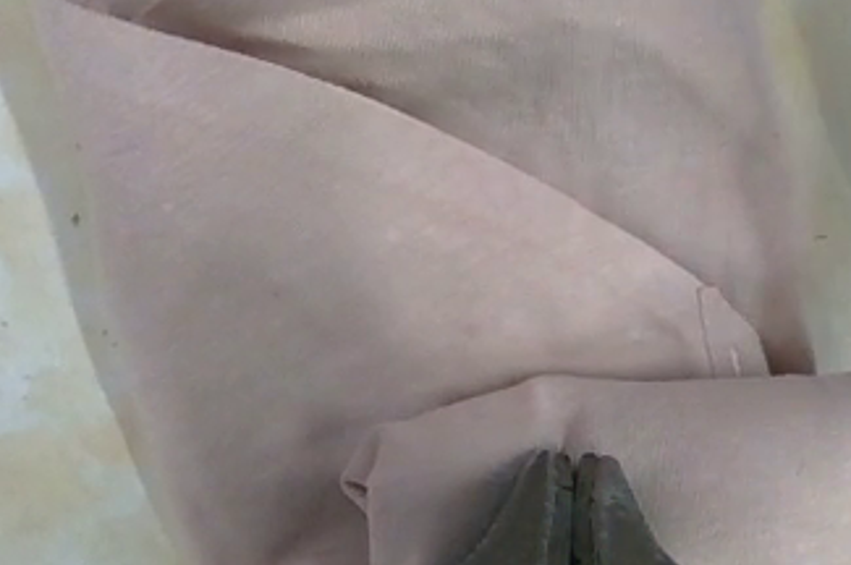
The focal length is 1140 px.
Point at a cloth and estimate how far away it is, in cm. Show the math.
Location: (443, 215)
Endpoints: (130, 429), (781, 135)
Size in pixels = √((781 − 130)² + (429 − 135)²) = 714 px
Physical size ≈ 10.4 cm
Distance = focal length × physical size / size in pixels = 1140 × 10.4 / 714 = 16.6 cm
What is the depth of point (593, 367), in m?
0.161
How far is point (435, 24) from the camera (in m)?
0.154
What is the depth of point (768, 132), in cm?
17.7
